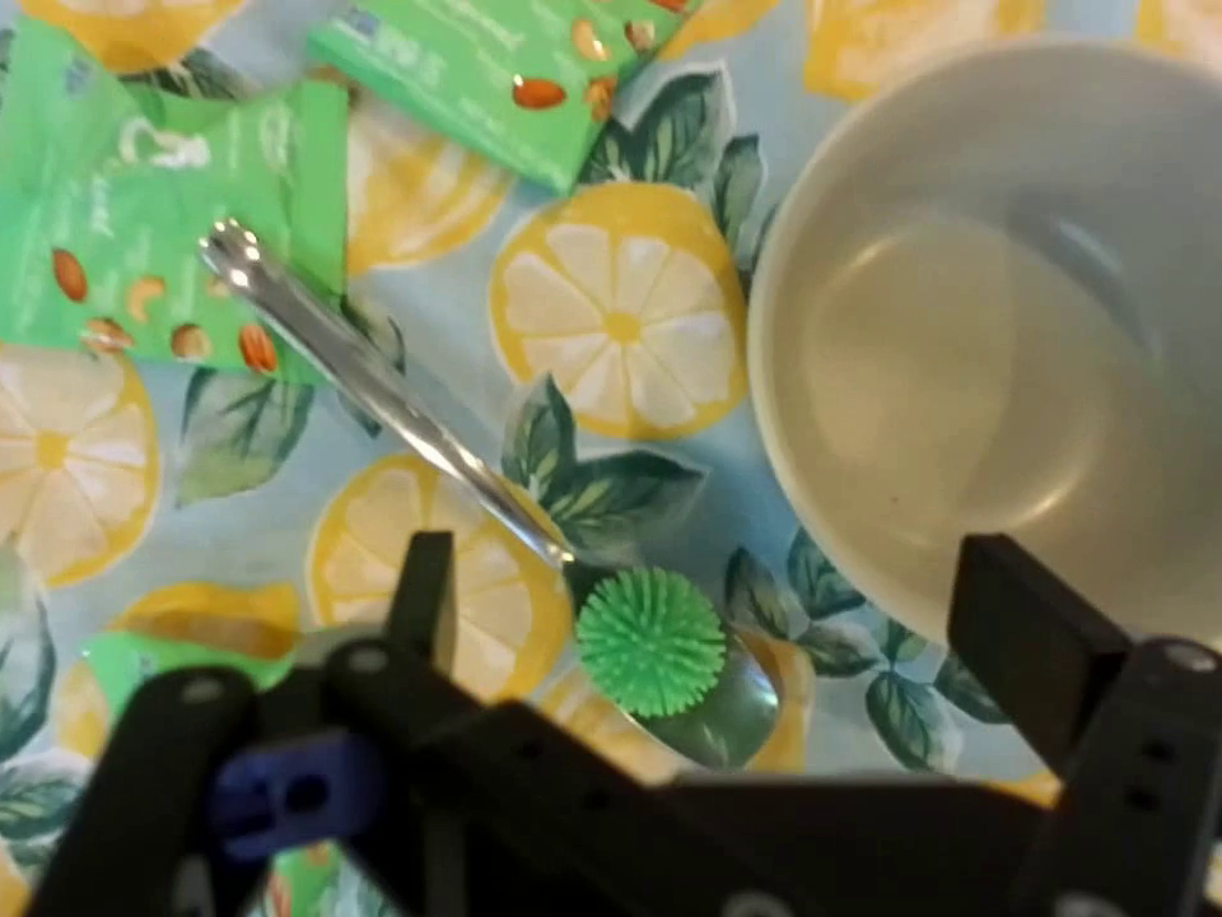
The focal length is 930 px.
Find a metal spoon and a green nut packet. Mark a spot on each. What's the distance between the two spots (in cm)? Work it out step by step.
Metal spoon: at (378, 387), depth ≈ 26.7 cm
Green nut packet: at (154, 204), depth ≈ 25.6 cm
Gap across the image ≈ 7.7 cm
Depth gap = 26.7 − 25.6 = 1.1 cm
Distance = √(gap across the image² + depth gap²) = √(7.7² + 1.1²) = 7.8 cm
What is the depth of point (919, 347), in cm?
27.1
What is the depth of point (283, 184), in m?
0.268
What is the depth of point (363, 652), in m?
0.115
